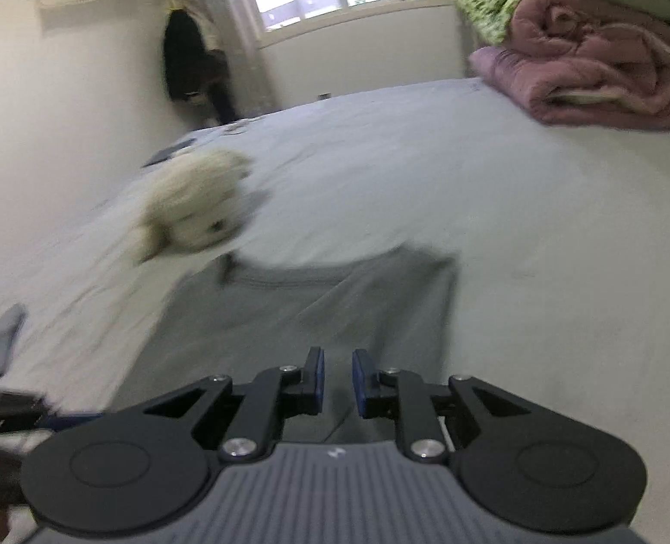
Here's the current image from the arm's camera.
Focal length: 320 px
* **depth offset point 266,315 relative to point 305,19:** -57.6 inches.
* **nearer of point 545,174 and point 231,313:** Point 231,313.
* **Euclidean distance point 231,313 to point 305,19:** 91.6 inches.
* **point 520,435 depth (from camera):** 2.1 inches.
